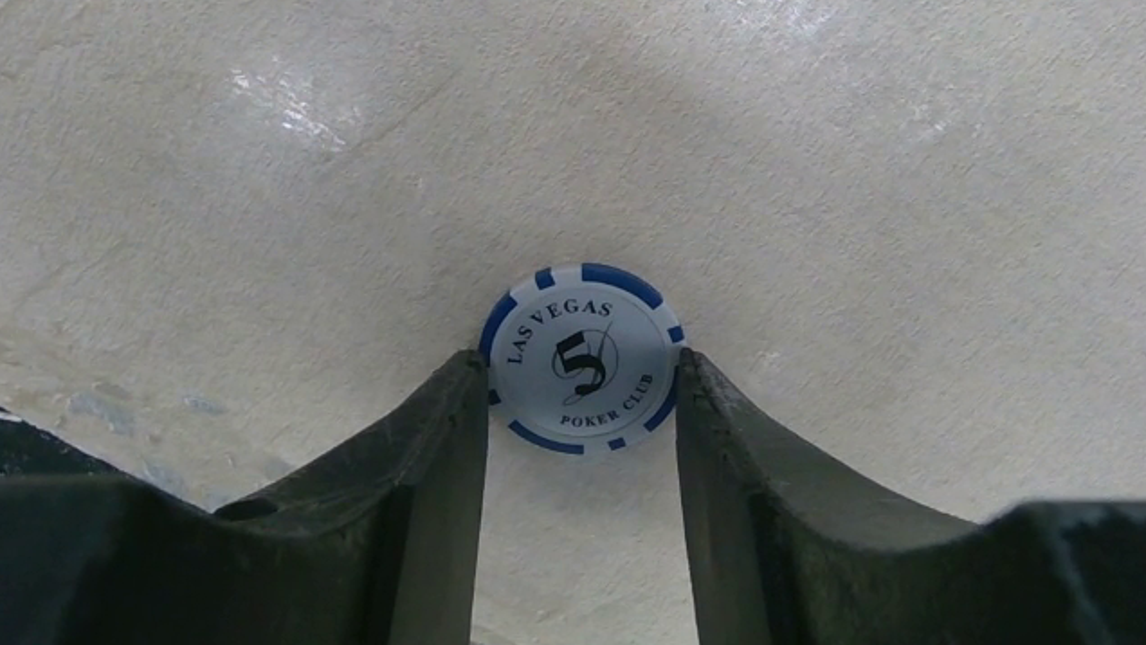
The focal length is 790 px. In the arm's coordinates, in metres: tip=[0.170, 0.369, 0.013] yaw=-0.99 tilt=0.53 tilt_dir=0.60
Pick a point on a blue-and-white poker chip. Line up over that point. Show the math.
Blue-and-white poker chip: at (582, 337)
Spot straight below the gripper: (584, 377)
Offset right in the image ~ 0.000 m
Offset up in the image ~ 0.007 m
Image right, in the arm's axes = (cos(yaw), sin(yaw)) = (cos(-0.99), sin(-0.99)) = (0.549, -0.836)
Image up, in the arm's axes = (-sin(yaw), cos(yaw)) = (0.836, 0.549)
Move = offset right * image right + offset up * image up = 0.000 * (0.549, -0.836) + 0.007 * (0.836, 0.549) = (0.006, 0.004) m
Target = tip + move = (0.170, 0.369) + (0.006, 0.004) = (0.176, 0.373) m
Length of the move = sqrt(0.006**2 + 0.004**2) = 0.007 m
Lined up before the move (within 0.02 m)? 0.007 < 0.02, so yes
